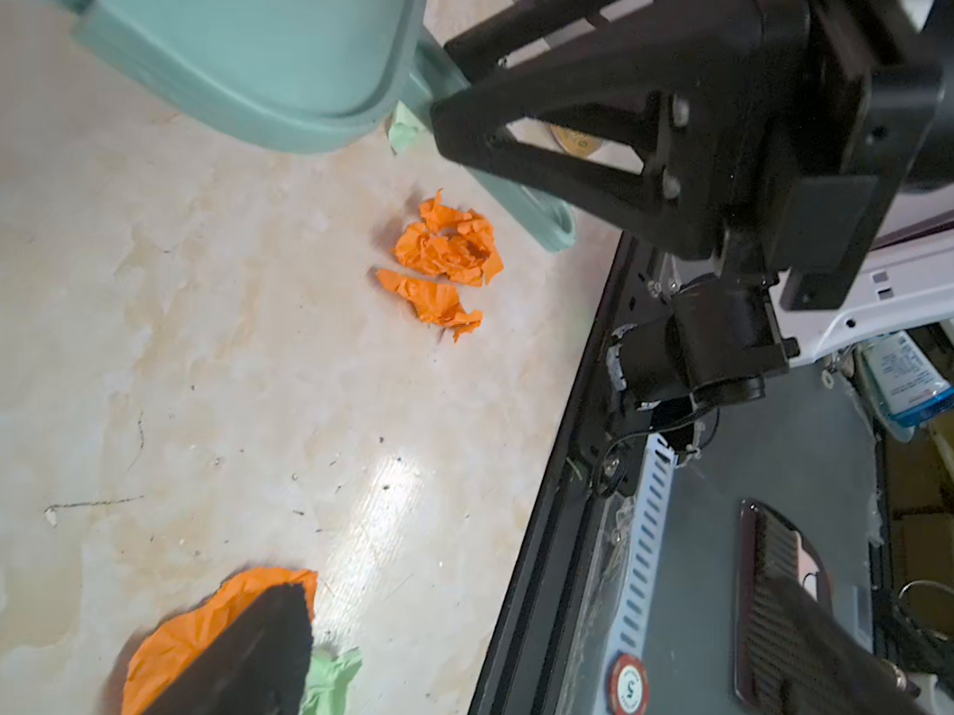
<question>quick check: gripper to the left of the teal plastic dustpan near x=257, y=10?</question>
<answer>No</answer>
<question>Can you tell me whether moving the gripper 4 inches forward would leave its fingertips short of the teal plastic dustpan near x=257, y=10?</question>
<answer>No</answer>
